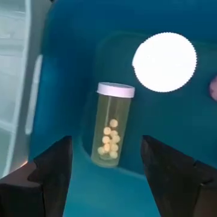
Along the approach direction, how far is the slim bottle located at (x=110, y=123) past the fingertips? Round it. Approx. 0.04 m.
